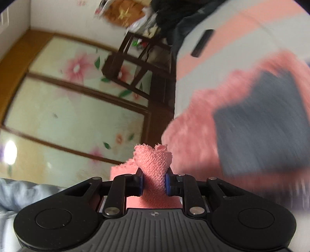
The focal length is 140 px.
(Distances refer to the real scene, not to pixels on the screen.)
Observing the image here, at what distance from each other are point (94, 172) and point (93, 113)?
0.618 m

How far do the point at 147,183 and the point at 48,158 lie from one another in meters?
1.426

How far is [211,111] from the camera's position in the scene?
29.7 cm

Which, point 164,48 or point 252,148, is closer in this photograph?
point 252,148

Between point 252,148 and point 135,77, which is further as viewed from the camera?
point 135,77

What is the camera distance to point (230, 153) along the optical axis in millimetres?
207

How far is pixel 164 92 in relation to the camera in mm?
1488

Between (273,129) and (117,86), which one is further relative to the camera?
(117,86)

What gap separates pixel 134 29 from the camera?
3.598 ft

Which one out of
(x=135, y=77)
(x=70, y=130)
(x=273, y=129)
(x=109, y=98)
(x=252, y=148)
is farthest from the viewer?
(x=109, y=98)

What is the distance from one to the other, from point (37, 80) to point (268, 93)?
6.116ft

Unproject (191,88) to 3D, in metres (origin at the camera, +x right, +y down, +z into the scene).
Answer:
(0.132, -0.171, 0.505)

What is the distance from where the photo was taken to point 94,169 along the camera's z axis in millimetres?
1304

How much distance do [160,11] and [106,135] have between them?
1.234 m

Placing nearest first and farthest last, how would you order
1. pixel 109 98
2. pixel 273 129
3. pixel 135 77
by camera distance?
pixel 273 129 → pixel 135 77 → pixel 109 98

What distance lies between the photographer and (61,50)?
131.4 centimetres

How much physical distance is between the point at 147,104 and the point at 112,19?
1124 mm

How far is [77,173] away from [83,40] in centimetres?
171.9

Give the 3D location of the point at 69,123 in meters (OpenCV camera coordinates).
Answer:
(-0.874, -0.107, 1.269)

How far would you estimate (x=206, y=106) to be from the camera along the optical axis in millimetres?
314

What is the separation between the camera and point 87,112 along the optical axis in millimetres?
1388

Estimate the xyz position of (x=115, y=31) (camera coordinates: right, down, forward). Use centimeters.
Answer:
(-51.1, -128.8, 141.8)

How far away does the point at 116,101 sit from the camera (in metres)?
1.578
